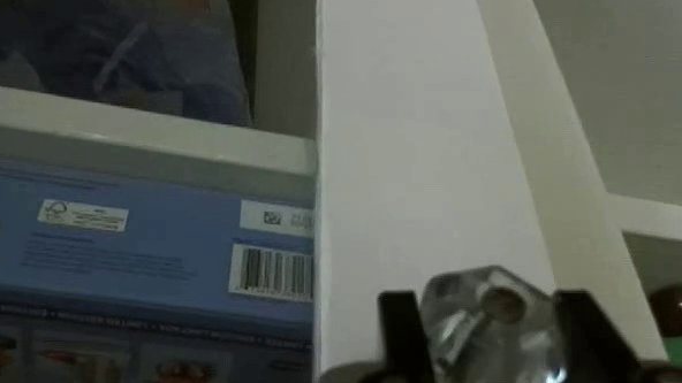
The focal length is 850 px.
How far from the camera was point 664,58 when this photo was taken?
621mm

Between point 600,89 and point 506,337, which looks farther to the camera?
point 600,89

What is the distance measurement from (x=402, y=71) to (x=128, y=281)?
0.112m

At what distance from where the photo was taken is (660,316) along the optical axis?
1.205 feet

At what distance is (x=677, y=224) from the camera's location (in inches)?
14.39

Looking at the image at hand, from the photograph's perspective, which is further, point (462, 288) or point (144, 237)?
point (144, 237)

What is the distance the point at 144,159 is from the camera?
0.312m

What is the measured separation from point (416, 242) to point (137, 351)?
12.0 centimetres

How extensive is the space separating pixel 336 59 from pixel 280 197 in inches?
2.77

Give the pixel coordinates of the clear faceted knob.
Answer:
(492, 322)

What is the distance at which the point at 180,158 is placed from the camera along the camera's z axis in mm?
312

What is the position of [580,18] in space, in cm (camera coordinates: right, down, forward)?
(16.7, -12.0, 59.8)

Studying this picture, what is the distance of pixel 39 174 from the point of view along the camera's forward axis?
0.307 meters

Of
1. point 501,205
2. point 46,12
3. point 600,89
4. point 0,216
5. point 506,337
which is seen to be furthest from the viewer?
point 600,89

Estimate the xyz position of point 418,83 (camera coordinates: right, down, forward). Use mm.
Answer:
(24, -34, 267)

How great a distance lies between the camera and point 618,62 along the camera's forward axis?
0.623m

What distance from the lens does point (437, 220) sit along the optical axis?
221 mm

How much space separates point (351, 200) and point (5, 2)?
1.345ft
